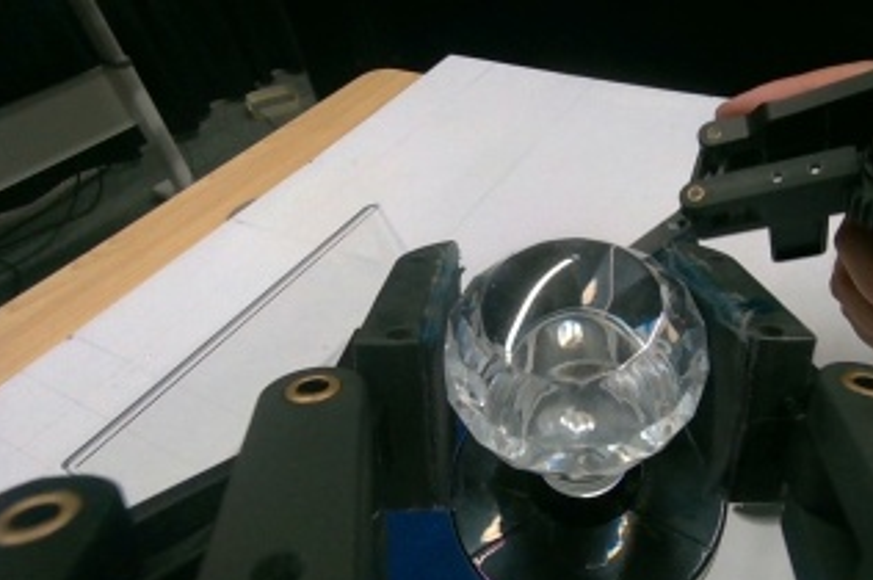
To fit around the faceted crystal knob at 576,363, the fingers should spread 4.0 centimeters.
